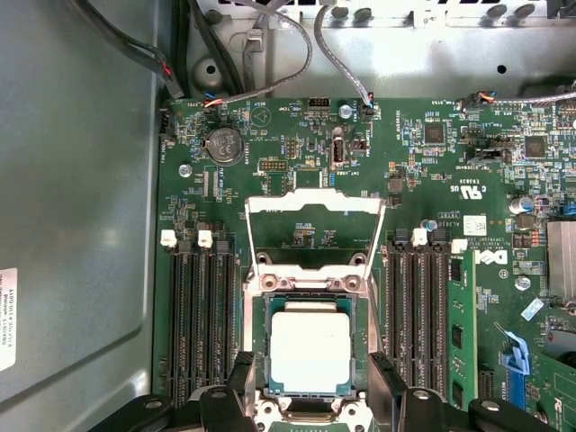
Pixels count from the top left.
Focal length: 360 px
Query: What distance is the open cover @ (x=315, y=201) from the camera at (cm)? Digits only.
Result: 15
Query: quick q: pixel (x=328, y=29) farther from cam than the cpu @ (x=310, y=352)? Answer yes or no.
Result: Yes.
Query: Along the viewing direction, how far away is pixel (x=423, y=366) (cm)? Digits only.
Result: 20
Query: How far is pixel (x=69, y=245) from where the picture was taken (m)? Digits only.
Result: 0.13
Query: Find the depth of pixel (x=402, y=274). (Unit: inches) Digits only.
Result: 8
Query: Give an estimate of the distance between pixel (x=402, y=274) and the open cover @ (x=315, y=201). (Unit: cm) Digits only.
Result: 8
